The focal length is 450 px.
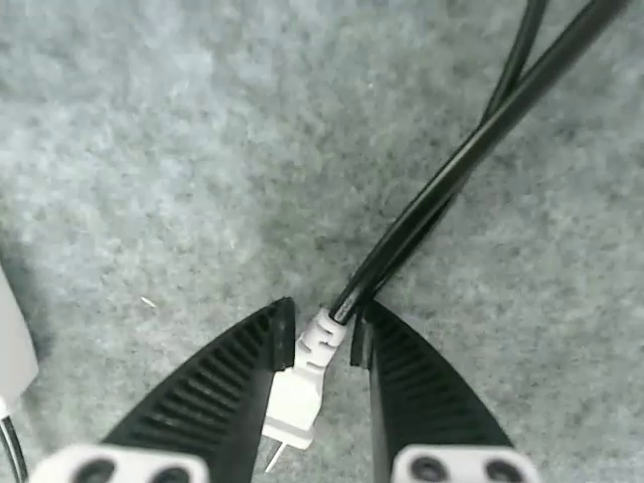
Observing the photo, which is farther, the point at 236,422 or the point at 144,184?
the point at 144,184

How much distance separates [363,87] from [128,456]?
0.272 ft

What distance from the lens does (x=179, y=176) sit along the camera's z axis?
0.108m

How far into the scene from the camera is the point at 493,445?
80 millimetres

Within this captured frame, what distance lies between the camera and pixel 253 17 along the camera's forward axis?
0.094 m

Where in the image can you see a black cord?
(453, 181)

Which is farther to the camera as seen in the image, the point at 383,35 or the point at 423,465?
the point at 383,35

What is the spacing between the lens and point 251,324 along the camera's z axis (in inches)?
4.35

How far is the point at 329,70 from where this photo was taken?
9.8 centimetres

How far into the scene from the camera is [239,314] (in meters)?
0.125

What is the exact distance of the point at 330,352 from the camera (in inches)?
4.74

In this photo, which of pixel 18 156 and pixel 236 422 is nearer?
pixel 236 422

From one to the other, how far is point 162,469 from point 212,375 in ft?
0.081

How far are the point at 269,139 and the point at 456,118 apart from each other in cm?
4.2

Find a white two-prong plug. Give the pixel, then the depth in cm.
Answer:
(299, 377), 12.6 cm

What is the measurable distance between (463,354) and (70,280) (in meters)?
0.109

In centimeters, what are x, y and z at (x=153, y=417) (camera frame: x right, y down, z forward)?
(-3.3, 3.2, 8.4)

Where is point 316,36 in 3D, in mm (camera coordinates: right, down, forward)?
(-3, -43, 95)

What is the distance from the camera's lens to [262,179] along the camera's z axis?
108 mm
